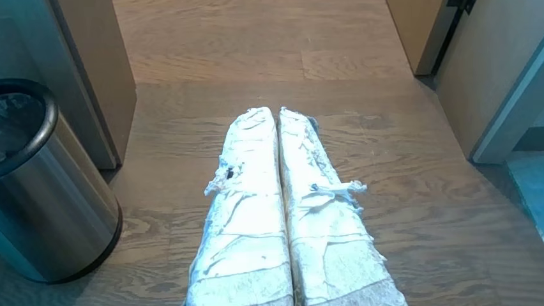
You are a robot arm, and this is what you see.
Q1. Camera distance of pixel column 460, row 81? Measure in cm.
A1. 100.7

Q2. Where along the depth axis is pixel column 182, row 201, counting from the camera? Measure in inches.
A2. 35.1

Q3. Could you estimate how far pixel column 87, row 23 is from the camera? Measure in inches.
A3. 29.0

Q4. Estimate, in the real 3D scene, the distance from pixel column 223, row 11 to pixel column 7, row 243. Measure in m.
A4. 0.991

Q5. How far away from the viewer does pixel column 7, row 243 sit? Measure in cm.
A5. 63.5

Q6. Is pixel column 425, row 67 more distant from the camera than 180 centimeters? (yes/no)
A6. no

